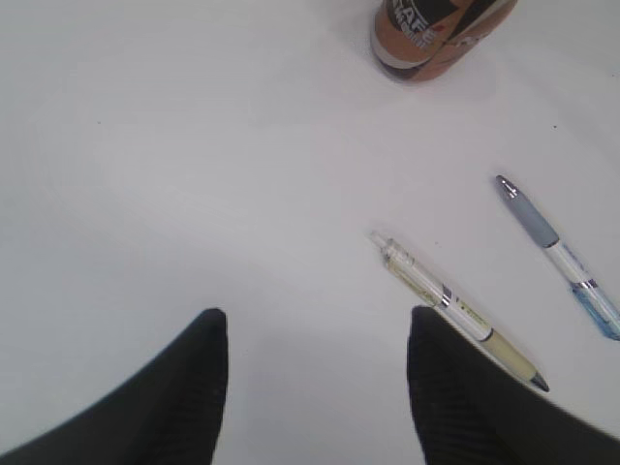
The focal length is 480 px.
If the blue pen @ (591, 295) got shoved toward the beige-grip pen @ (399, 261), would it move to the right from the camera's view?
No.

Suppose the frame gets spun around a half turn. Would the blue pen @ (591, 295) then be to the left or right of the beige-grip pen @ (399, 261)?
Left.

